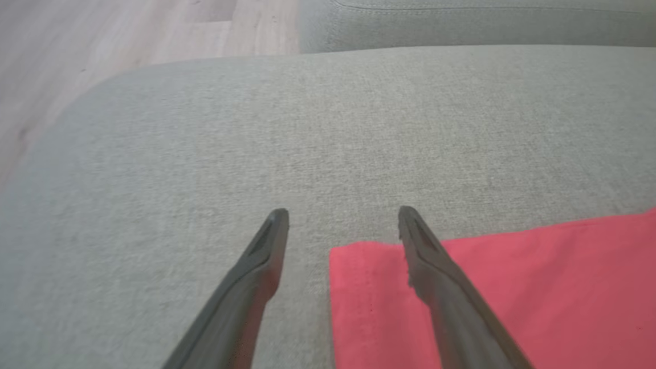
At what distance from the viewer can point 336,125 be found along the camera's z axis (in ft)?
0.622

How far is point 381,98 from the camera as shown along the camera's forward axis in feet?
0.668

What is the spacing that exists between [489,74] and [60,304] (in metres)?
0.313

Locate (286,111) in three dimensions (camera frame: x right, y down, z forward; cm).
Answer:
(-2.9, -5.2, 20.3)

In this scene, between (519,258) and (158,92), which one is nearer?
(519,258)

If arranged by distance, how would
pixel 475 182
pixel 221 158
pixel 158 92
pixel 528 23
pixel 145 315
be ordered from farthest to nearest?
1. pixel 528 23
2. pixel 158 92
3. pixel 221 158
4. pixel 475 182
5. pixel 145 315

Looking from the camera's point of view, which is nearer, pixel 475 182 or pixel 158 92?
pixel 475 182

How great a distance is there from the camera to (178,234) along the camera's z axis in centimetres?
15.3

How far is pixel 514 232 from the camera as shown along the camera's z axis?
13.6 centimetres

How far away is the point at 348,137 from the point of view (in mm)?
181

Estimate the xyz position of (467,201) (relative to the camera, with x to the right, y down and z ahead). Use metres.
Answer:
(0.076, 0.009, 0.149)

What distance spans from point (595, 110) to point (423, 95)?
0.122 m

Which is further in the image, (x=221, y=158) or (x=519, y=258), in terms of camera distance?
(x=221, y=158)

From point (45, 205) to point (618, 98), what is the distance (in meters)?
0.404

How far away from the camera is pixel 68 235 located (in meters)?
0.162

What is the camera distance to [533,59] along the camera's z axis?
0.228 metres

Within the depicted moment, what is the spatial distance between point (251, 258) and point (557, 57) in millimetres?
299

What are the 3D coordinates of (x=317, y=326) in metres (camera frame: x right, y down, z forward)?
(-0.005, 0.063, 0.122)

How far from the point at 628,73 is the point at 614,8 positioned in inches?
10.12

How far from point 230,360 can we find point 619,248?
0.576ft

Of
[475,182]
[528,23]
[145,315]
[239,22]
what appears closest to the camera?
[145,315]

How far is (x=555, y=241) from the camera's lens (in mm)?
130

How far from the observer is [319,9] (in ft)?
1.272
